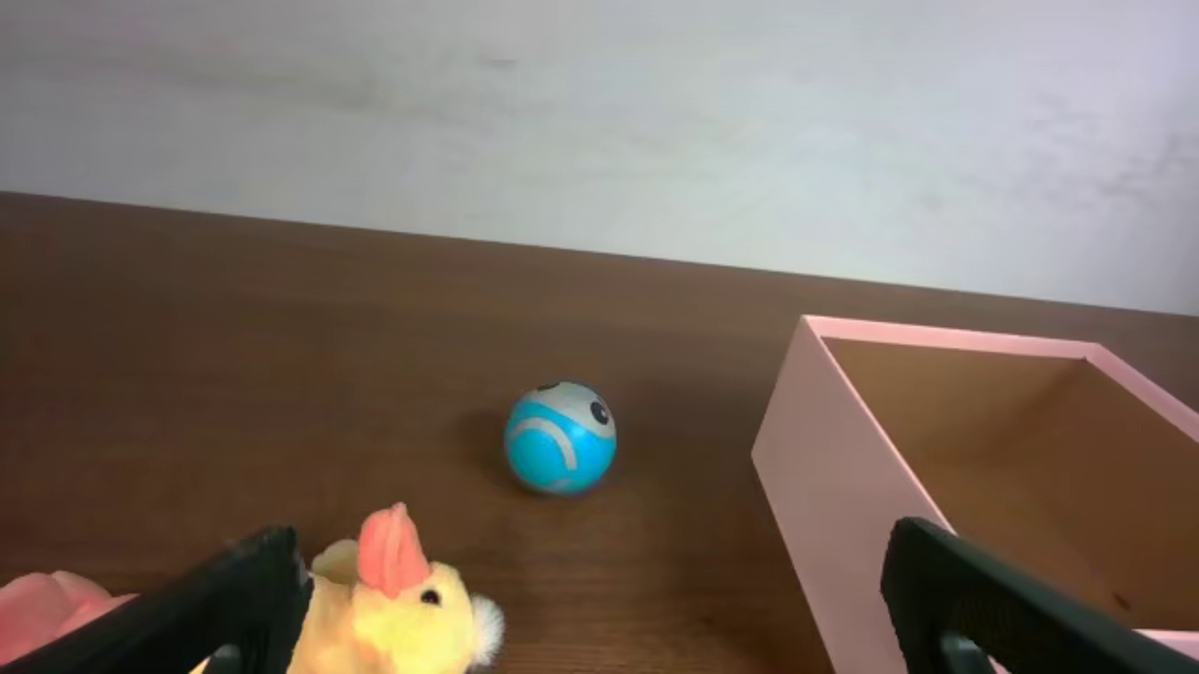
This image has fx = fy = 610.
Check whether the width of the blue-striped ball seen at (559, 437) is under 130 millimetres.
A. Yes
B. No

A

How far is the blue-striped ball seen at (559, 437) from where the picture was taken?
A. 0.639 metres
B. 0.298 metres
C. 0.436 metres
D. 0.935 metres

B

